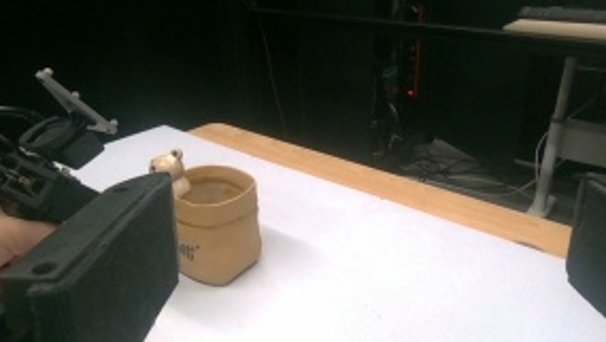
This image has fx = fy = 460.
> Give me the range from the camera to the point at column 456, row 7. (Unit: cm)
196.5 cm.
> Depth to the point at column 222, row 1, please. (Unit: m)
1.516 m.
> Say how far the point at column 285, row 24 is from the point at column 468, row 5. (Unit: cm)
91.4 cm.
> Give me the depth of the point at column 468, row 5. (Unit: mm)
1913 mm.
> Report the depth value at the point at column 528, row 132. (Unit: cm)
175.4 cm.
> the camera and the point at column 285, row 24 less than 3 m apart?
Yes.
